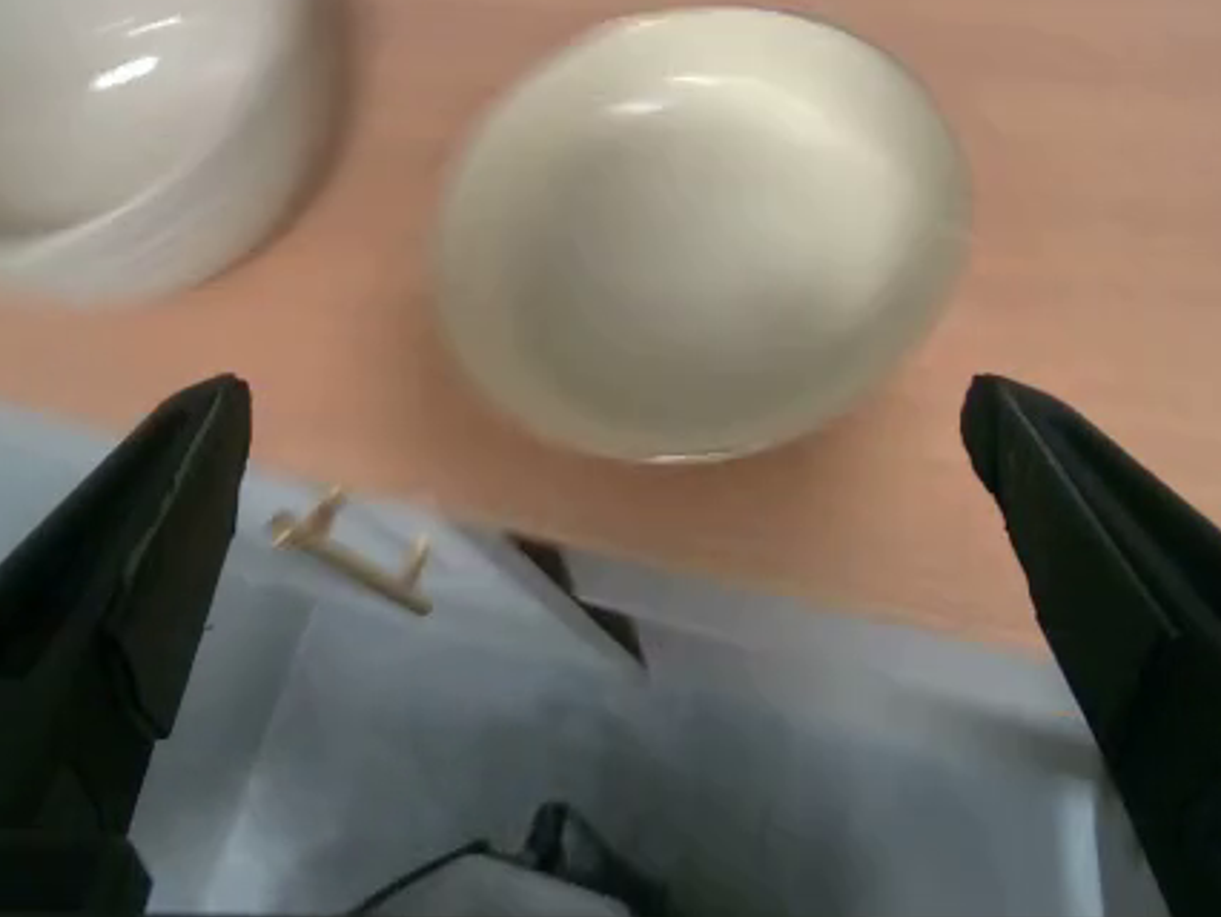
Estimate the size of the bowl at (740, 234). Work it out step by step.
Physical size ≈ 14.6 cm
Edge pixels: (437, 234), (964, 234)
Size in the image = 964 - 437 = 527 px
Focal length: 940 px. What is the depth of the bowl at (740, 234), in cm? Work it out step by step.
Depth = focal length · physical size / size in the image = 940 · 14.6 / 527 = 26.0 cm
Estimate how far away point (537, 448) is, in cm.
27.1
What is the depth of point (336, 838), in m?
0.993
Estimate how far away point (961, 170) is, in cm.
24.4
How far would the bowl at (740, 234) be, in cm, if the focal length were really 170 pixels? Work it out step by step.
Depth = focal length · physical size / size in the image = 170 · 14.6 / 527 = 4.7 cm
